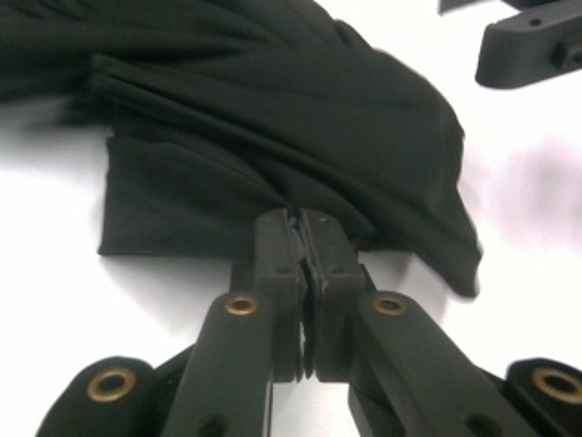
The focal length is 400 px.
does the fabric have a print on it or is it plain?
plain, no print
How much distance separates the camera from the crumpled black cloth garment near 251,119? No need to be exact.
Approx. 0.15 m
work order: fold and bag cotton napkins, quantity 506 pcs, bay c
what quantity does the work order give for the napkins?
506 pcs
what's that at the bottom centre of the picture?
it's a dark two-fingered gripper with its jaws closed together.
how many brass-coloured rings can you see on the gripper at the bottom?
there are four brass-coloured rings.
